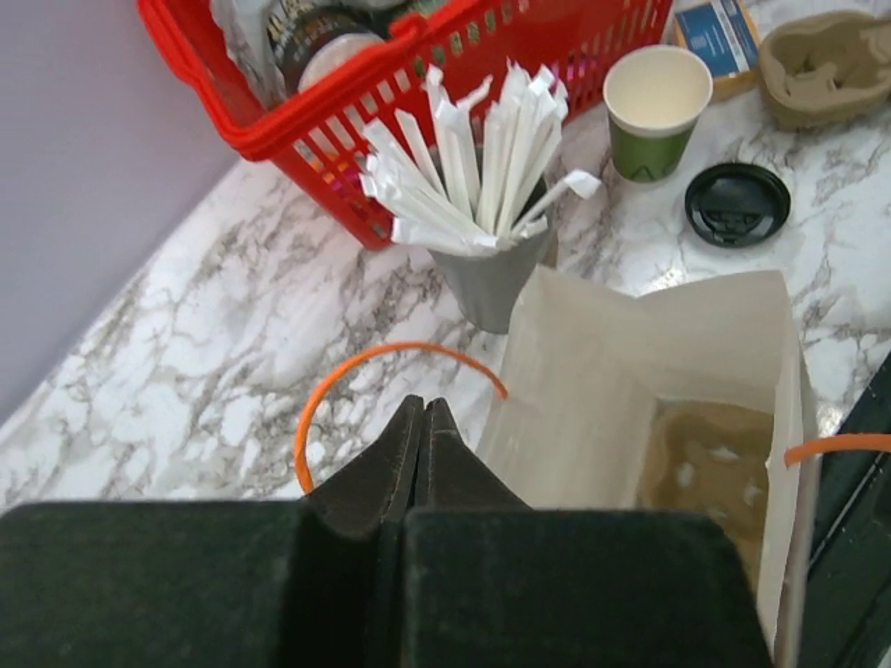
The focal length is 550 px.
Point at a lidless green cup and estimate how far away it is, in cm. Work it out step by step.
Location: (655, 113)
Opposite edges: (603, 88), (692, 132)
Apparent span = sqrt((692 - 603)^2 + (132 - 88)^2) = 99 px
Actual span ≈ 8.6 cm
Depth = focal length * actual span / apparent span = 550 * 8.6 / 99 = 47.8 cm
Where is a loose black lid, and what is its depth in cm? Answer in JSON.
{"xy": [737, 205], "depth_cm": 51.8}
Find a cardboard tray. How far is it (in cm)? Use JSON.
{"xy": [703, 466], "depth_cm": 41.3}
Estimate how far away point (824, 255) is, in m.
0.492
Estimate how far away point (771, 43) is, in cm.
51.1
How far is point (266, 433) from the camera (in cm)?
56.2
